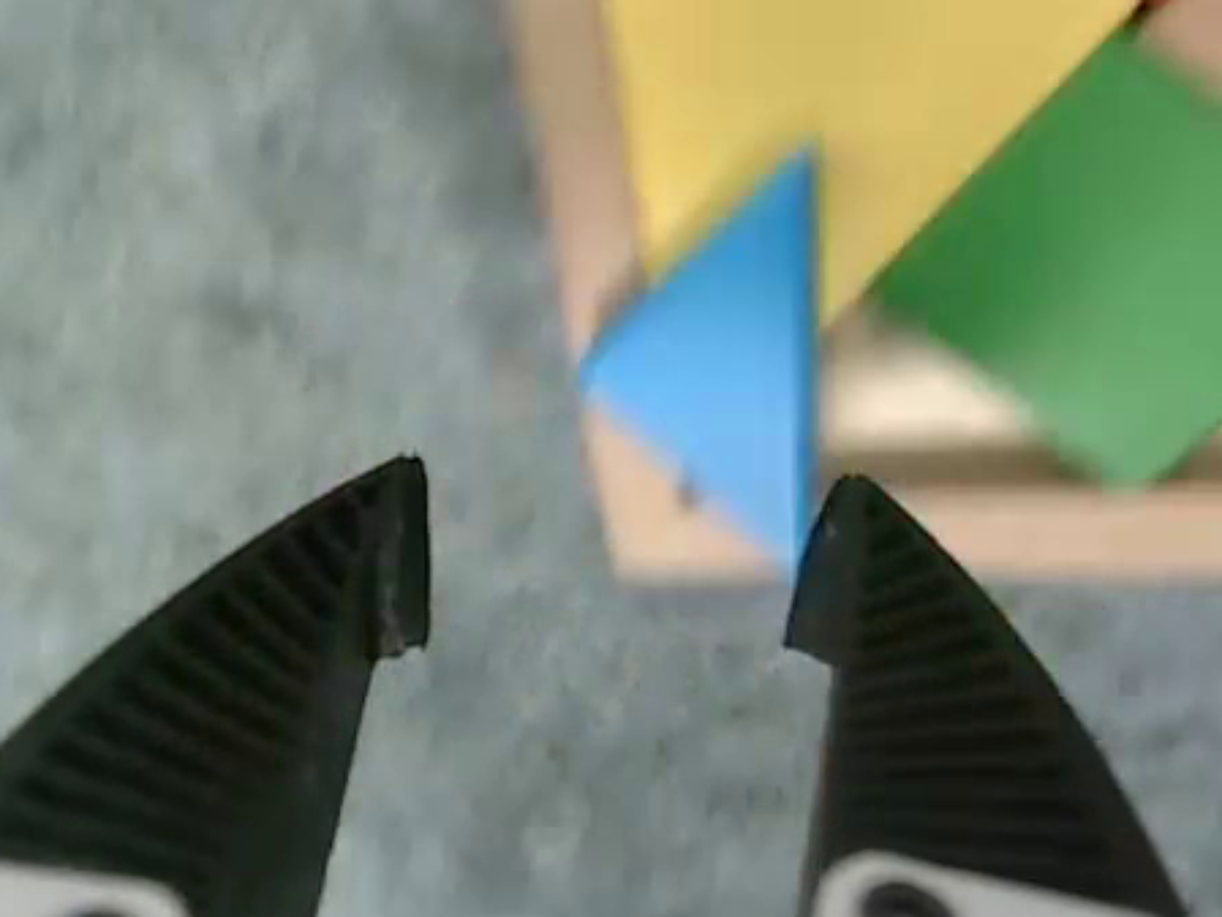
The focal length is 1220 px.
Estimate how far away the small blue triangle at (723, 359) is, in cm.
13.6
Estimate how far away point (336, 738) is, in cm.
10.1
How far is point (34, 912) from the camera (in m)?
0.073
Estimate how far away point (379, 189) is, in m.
0.154
